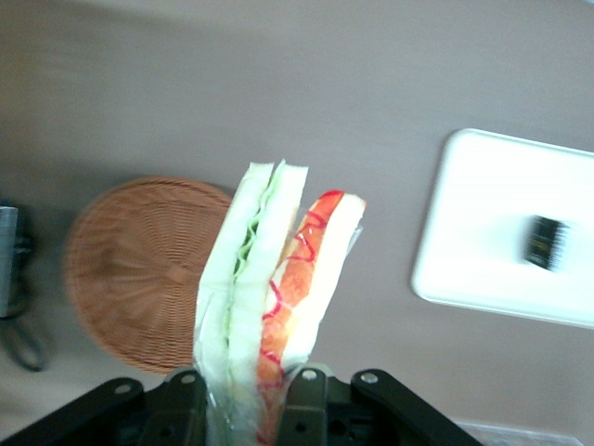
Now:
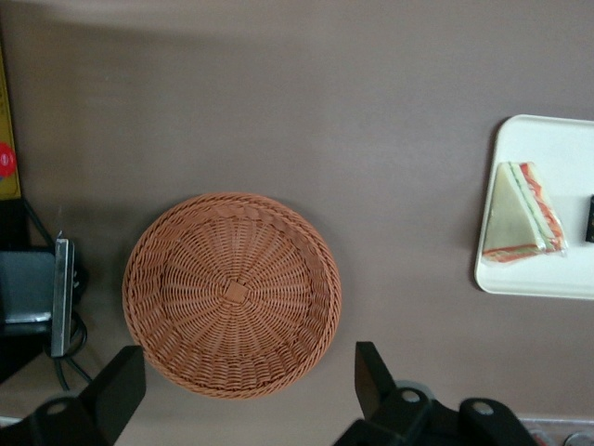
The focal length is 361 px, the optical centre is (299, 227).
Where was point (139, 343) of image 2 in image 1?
[78, 313]
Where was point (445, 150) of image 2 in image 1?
[394, 155]
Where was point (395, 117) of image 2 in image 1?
[348, 118]
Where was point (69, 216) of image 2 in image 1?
[20, 184]
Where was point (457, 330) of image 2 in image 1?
[392, 331]
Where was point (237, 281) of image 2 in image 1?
[179, 263]
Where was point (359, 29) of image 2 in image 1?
[319, 27]
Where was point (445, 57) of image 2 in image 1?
[401, 63]
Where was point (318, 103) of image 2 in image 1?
[272, 97]
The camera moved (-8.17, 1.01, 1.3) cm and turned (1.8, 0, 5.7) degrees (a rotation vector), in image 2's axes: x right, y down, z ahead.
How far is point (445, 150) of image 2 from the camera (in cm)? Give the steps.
Same point in image 1: (394, 155)
Lens distortion: small
With the camera's turn undone = (394, 155) rotated by (-1.8, 0, -5.7) degrees = (386, 158)
Disparity in x = 386 − 445 = -59 px
Pixels from centre = 386 − 299 = 87 px
Depth = (focal length × move right − pixels from centre × move ahead) / disparity = (361 × (-8.17) − 87 × 1.3) / (-59) = (-2949.37 − 113.1) / (-59) = -3062.47 / (-59) = 51.9 cm
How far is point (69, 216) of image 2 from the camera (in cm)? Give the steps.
Same point in image 1: (20, 184)
Lens distortion: small
With the camera's turn undone = (20, 184) rotated by (-1.8, 0, -5.7) degrees = (18, 223)
Disparity in x = 18 − 69 = -51 px
Pixels from centre = 18 − 299 = -281 px
Depth = (focal length × move right − pixels from centre × move ahead) / disparity = (361 × (-8.17) − (-281) × 1.3) / (-51) = (-2949.37 − (-365.3)) / (-51) = -2584.07 / (-51) = 50.7 cm
